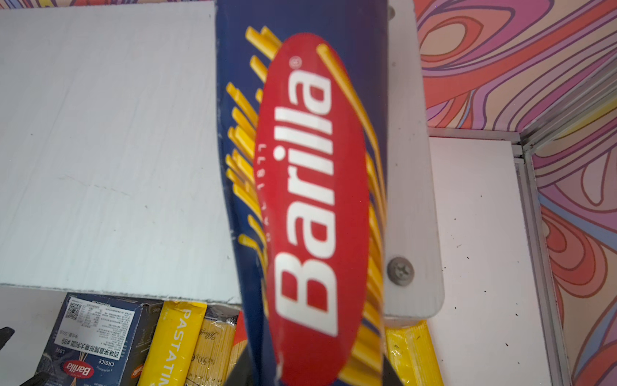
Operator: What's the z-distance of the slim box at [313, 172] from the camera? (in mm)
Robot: 65mm from the camera.
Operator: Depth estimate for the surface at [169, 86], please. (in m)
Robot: Looks like 0.163m.
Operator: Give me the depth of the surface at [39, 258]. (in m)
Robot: Roughly 0.132m from the viewpoint.
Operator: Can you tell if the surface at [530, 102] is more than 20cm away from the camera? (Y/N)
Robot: Y.
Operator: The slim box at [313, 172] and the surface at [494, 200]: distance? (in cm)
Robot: About 56.8cm, straight-line.
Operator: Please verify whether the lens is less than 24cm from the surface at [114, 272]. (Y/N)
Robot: Y.
